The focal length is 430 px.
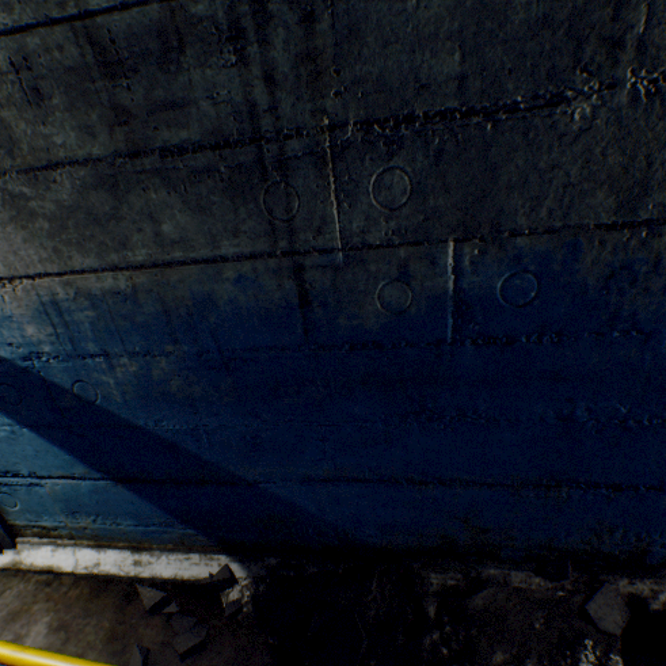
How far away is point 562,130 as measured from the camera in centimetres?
115

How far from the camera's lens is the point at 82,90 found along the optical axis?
49.9 inches

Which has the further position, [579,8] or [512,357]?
[512,357]

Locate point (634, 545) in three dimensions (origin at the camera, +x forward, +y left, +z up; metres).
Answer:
(1.72, -1.22, -0.87)

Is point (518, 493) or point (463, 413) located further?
point (518, 493)

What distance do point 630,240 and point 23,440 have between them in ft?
8.13

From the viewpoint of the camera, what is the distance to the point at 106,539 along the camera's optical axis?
2.20 m

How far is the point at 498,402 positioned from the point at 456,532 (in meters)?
0.69

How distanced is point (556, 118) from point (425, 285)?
0.53 m

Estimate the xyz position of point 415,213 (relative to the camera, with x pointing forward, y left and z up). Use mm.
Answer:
(1289, -239, 340)

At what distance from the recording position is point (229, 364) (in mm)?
1607

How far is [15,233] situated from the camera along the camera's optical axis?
1.50 meters

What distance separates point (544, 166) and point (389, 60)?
49cm

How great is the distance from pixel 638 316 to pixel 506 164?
2.03 feet

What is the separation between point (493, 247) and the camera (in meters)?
1.30

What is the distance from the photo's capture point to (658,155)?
1148 millimetres

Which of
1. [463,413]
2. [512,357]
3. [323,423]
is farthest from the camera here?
[323,423]

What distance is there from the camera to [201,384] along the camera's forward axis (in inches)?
65.6

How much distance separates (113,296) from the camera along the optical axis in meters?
1.55

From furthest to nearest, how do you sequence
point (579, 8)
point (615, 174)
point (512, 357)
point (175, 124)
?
point (512, 357)
point (175, 124)
point (615, 174)
point (579, 8)

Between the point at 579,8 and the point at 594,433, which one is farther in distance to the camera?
the point at 594,433

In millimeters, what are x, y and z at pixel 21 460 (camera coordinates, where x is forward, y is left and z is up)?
(2014, 1492, -614)

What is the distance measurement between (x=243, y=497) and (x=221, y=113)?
4.95ft
